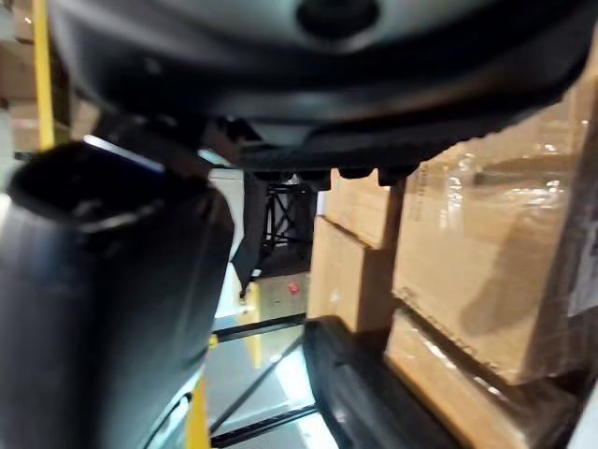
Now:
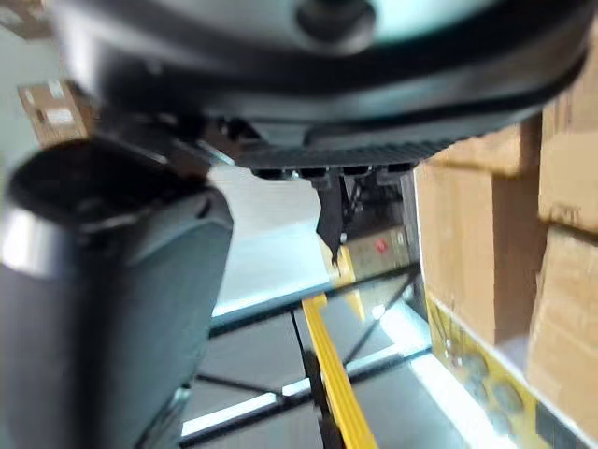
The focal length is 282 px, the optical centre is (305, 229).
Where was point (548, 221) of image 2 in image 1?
[397, 300]
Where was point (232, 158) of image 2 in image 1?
on the gripper
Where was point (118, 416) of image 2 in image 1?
on the gripper
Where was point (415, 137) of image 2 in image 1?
on the gripper
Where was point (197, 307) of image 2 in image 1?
on the gripper
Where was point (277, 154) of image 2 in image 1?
on the gripper
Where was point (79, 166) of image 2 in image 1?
on the gripper
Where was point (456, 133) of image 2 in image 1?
on the gripper
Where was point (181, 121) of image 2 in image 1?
on the gripper
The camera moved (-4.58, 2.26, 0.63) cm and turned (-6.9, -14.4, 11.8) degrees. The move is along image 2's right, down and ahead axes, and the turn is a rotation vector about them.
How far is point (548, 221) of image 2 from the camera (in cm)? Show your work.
In image 1: (397, 300)
Lens distortion: small
Without the rotation = (397, 300) rotated by (6.9, 14.4, -11.8) degrees = (492, 242)
Shift in x = 492 - 548 = -56 px
Pixels from centre = 492 - 305 = 187 px
Depth = (focal length * move right - pixels from centre * move ahead) / shift = (282 * (-4.58) - 187 * 0.63) / (-56) = (-1291.56 - 117.81) / (-56) = -1409.37 / (-56) = 25.2 cm
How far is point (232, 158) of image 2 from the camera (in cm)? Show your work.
In image 1: it moves with the camera, so can't triangulate
Estimated depth ≈ 6.8 cm
